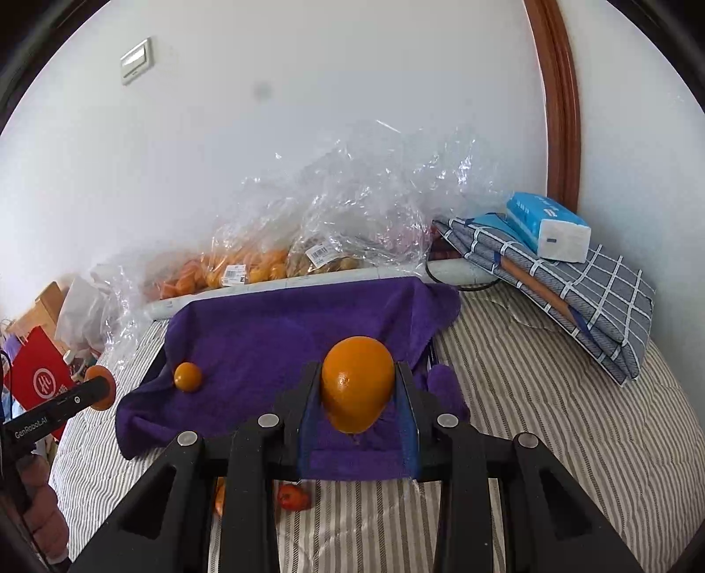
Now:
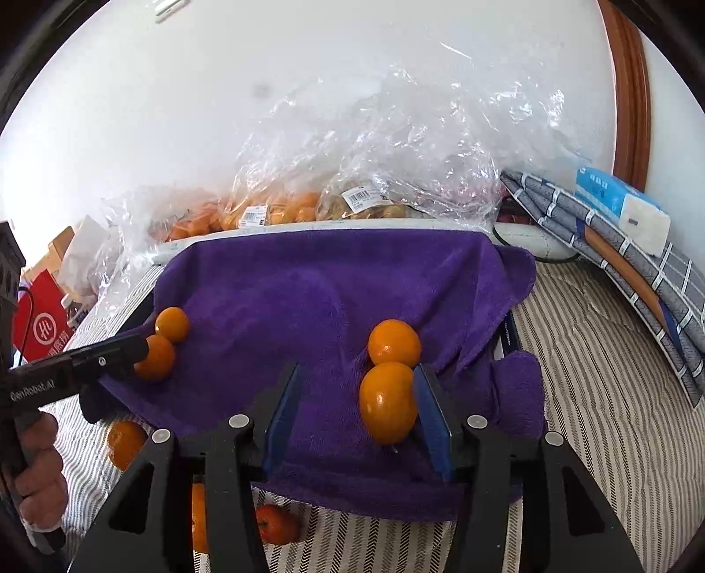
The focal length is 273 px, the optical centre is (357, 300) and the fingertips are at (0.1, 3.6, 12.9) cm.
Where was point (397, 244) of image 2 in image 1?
[352, 292]
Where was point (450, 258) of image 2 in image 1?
[392, 299]
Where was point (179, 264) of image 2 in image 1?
[181, 321]
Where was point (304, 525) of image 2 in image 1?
[313, 496]
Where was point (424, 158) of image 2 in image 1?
[368, 214]
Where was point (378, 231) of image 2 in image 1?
[337, 284]
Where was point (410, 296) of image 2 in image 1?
[365, 330]
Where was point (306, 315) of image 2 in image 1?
[291, 353]
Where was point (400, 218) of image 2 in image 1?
[353, 269]
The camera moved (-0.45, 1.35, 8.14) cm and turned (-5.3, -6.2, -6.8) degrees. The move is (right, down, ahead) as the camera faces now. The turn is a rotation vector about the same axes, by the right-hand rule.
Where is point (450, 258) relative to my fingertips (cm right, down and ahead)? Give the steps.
In image 1: (392, 299)
Lens distortion: too large to triangulate
Depth ≈ 21.0 cm
Right of the camera ≈ 7.5 cm
Down from the camera ≈ -3.4 cm
From the fingertips = (right, down, depth) - fingertips = (7.5, -3.4, 21.0) - (0.1, 3.6, 12.9) = (7.4, -7.0, 8.1) cm
Between the fingers? no
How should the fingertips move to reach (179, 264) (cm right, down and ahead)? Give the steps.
In image 1: (181, 321)
Lens distortion: too large to triangulate
Depth ≈ 26.5 cm
Right of the camera ≈ -20.6 cm
Down from the camera ≈ -4.2 cm
From the fingertips = (right, down, depth) - fingertips = (-20.6, -4.2, 26.5) - (0.1, 3.6, 12.9) = (-20.7, -7.8, 13.6) cm
Between the fingers? no
